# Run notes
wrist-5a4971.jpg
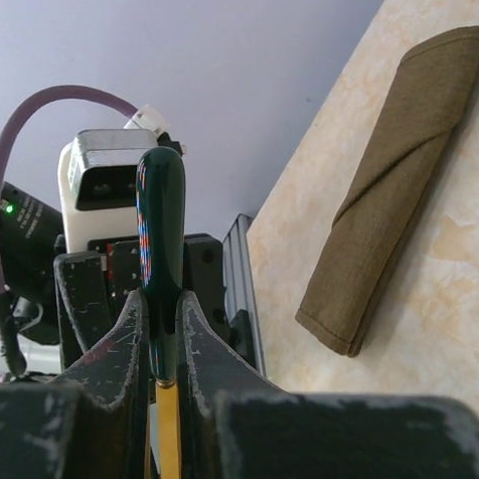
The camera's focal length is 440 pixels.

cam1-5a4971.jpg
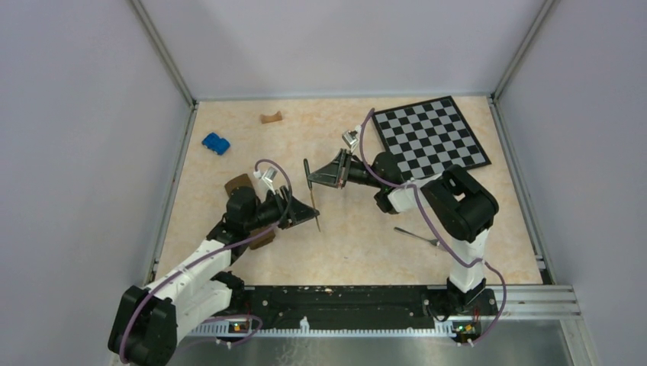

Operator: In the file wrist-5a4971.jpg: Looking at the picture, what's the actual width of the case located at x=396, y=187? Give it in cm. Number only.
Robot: 6.0
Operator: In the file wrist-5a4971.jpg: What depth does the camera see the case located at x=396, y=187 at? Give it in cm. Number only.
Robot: 32.0
